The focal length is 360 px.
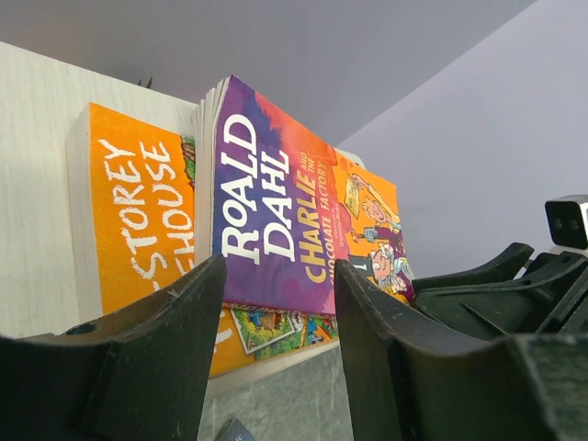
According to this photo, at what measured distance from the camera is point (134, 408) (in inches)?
2.68

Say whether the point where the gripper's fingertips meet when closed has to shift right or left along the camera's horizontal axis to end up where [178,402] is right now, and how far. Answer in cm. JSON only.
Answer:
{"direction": "left", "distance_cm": 2.4}

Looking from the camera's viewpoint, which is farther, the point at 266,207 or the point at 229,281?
the point at 266,207

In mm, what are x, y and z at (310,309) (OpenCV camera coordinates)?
(10, 49, 203)

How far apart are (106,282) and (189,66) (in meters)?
0.47

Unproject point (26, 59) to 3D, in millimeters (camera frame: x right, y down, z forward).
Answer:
(-141, -86, 188)

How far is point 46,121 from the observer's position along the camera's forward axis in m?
0.18

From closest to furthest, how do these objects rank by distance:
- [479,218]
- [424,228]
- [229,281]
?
[229,281]
[479,218]
[424,228]

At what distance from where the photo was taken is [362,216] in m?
0.28

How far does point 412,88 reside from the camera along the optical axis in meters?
0.80

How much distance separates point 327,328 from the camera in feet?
0.74

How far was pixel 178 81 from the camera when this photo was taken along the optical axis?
0.55 m

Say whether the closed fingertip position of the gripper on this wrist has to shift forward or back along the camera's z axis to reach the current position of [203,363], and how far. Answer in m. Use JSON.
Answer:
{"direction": "back", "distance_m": 0.033}

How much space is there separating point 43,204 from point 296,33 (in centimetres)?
47.5

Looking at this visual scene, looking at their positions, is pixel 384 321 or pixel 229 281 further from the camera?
pixel 229 281

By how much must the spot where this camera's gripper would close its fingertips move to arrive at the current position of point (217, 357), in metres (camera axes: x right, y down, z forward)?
(-0.028, 0.043, 0.013)

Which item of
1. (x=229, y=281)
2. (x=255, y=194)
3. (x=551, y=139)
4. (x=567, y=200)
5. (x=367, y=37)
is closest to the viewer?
(x=229, y=281)

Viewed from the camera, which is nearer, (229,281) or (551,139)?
(229,281)

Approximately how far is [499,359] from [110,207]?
157mm

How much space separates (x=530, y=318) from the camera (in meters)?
0.26

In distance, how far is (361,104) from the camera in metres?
0.79

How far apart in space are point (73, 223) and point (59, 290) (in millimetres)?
32

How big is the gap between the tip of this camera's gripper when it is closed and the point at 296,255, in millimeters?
61

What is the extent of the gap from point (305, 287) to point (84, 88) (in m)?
0.17

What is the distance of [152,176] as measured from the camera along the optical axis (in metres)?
0.18

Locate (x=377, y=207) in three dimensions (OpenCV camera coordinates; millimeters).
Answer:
(72, -13, 308)
